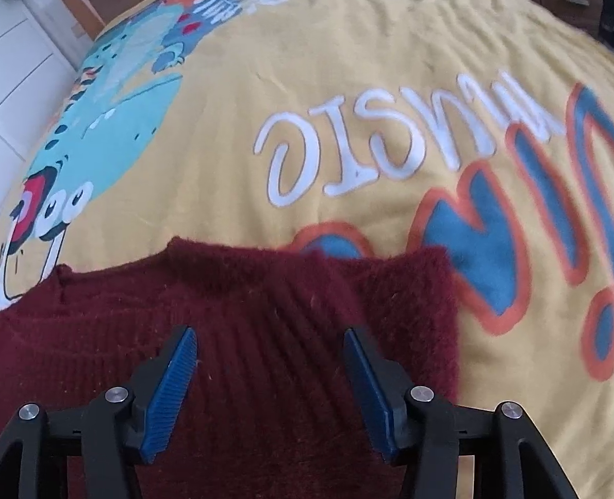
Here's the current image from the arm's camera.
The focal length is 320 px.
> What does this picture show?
It shows two robot grippers over a dark red garment lying on a yellow cloth with a colourful cartoon print.
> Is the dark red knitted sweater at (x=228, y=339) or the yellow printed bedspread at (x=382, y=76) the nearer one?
dark red knitted sweater
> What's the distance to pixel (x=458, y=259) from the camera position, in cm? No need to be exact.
17
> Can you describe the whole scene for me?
A dark red ribbed garment lies on a yellow cloth printed with white letters, blue and red shapes, and cartoon characters. Two pairs of black and blue gripper fingers reach in from the bottom of the view. A bit of pale tiled-looking surface shows at the upper left.
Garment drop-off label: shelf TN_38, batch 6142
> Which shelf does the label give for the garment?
Shelf TN_38
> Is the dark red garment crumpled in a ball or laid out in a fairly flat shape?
It is laid out in a fairly flat shape, with some creases and ridges.
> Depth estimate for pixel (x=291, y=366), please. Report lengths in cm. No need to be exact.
15
